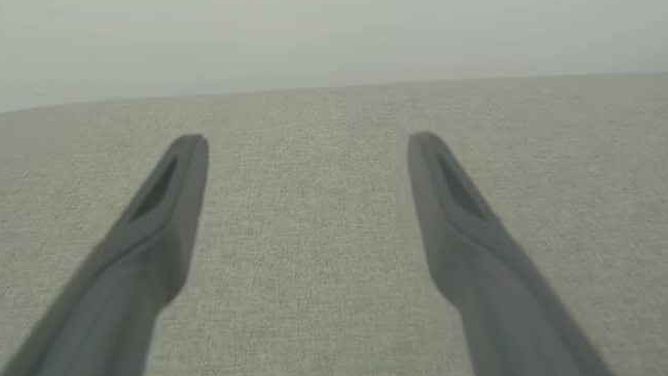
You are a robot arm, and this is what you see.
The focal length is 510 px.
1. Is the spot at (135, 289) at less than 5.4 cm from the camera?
No.
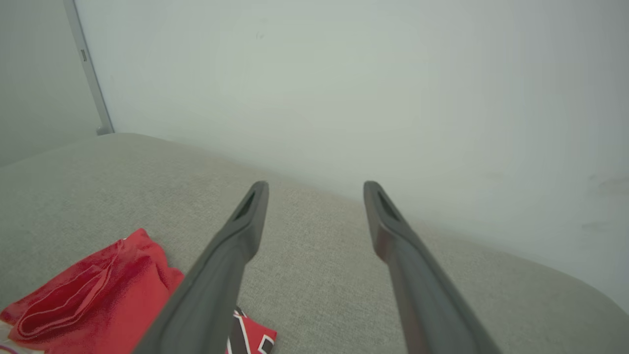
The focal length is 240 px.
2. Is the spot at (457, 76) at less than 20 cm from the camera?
No.
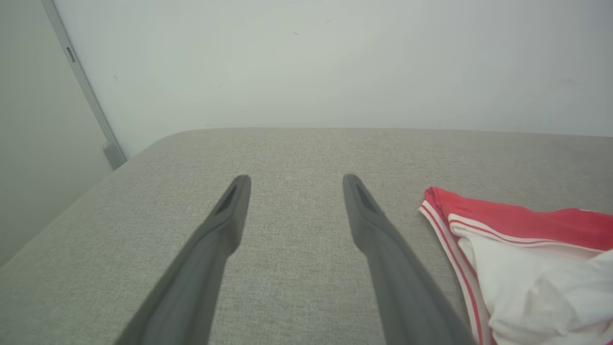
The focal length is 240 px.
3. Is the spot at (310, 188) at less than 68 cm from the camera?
Yes.
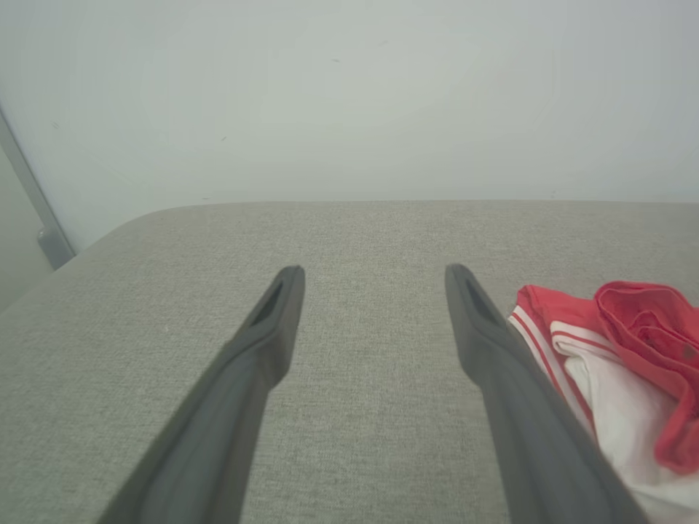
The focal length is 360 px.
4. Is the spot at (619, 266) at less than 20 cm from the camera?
No.
